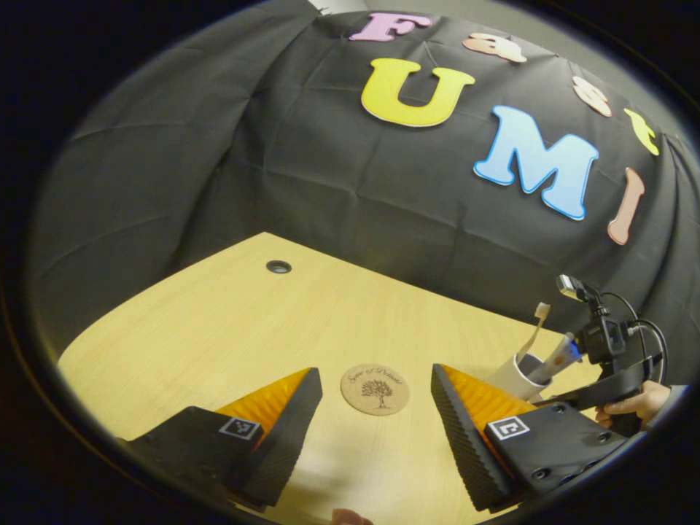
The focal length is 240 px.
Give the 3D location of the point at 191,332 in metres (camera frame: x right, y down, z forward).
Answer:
(-0.250, 0.118, 0.285)

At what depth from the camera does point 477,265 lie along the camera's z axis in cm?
71.2

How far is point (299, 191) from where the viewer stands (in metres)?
0.820

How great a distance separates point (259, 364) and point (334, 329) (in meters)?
0.161

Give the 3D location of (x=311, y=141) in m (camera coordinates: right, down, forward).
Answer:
(-0.155, -0.506, 0.754)

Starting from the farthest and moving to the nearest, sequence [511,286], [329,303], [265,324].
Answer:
1. [511,286]
2. [329,303]
3. [265,324]

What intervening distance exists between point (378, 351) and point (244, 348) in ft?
0.737

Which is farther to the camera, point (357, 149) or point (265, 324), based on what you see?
point (357, 149)

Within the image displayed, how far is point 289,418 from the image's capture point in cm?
8.2

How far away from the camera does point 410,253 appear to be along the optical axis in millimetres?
773

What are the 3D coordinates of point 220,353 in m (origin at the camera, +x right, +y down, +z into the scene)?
(-0.191, 0.144, 0.275)

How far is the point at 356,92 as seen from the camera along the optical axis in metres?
0.655

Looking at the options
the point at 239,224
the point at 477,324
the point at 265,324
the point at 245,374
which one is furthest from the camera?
the point at 239,224

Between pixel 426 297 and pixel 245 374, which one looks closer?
pixel 245 374

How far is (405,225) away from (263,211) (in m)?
0.561

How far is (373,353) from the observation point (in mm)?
371

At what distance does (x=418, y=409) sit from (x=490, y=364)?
241mm

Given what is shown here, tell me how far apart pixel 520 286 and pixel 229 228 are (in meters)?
1.231

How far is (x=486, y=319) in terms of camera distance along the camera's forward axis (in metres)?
0.596

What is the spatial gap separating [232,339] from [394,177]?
692mm

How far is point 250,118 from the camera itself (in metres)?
0.782

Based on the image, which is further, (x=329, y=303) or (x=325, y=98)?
(x=325, y=98)

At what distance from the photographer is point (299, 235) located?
86.8 centimetres
